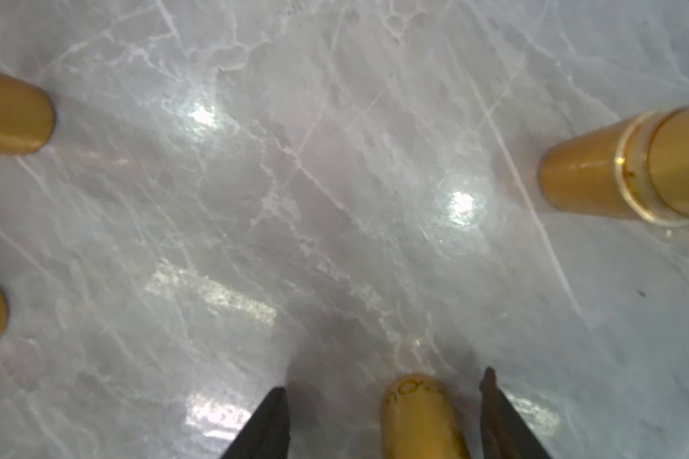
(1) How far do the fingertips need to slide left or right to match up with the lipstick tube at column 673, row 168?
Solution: Close to 0.043 metres right.
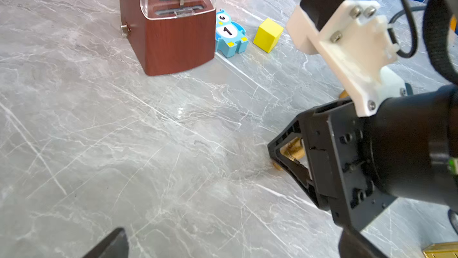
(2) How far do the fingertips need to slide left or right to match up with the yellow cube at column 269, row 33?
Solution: Close to 0.048 metres right.
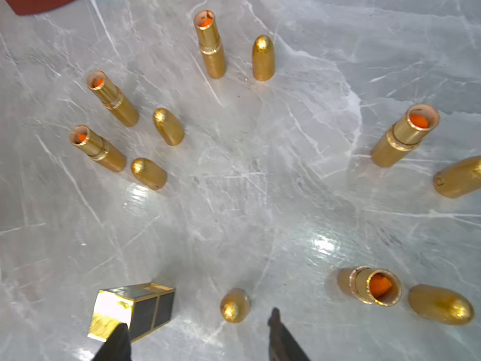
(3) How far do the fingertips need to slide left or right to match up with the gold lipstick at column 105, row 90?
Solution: Close to 0.076 metres left.
